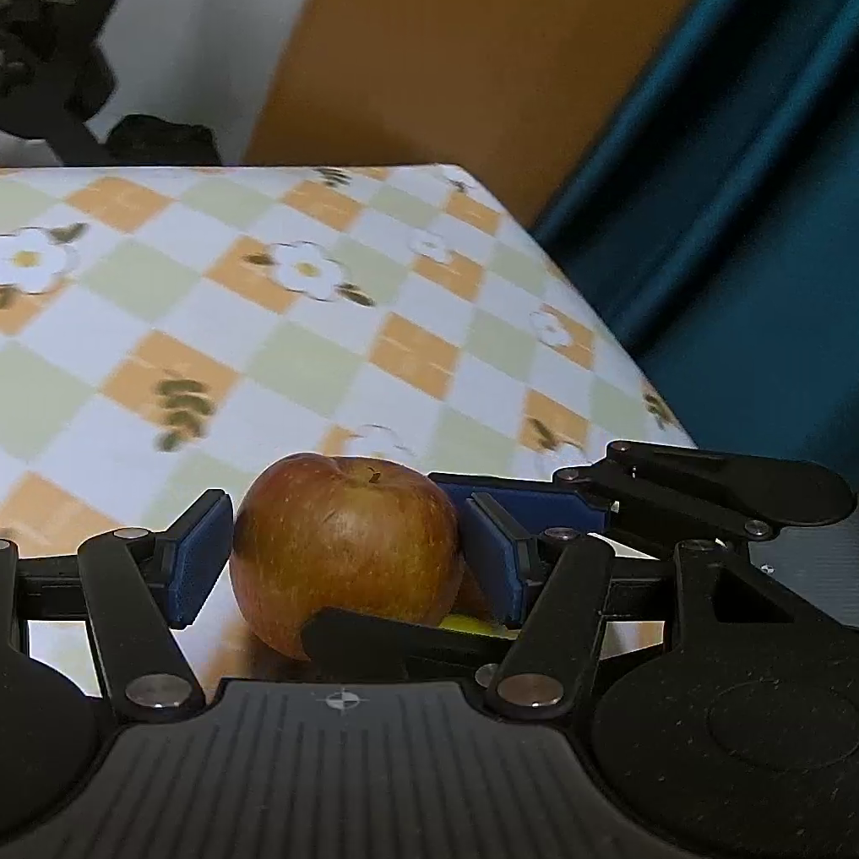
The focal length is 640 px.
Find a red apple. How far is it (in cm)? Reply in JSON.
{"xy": [325, 532], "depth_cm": 13.3}
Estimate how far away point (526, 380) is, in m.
0.422
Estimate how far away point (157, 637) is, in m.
0.069
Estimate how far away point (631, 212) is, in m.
0.612
